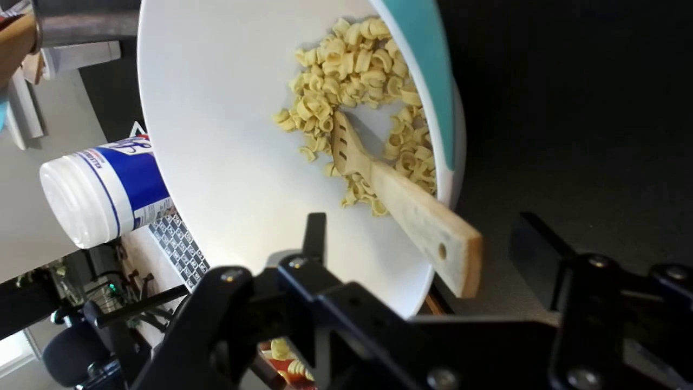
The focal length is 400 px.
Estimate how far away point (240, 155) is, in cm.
38.9
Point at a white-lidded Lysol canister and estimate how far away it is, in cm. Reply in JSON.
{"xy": [104, 188], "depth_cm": 42.6}
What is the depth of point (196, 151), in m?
0.369
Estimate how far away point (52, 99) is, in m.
0.848
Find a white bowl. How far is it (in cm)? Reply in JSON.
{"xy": [217, 65], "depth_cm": 34.3}
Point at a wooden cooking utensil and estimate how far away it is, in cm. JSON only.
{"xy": [18, 34], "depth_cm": 41.8}
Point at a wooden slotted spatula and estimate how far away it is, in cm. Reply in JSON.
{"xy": [441, 234], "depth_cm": 15.5}
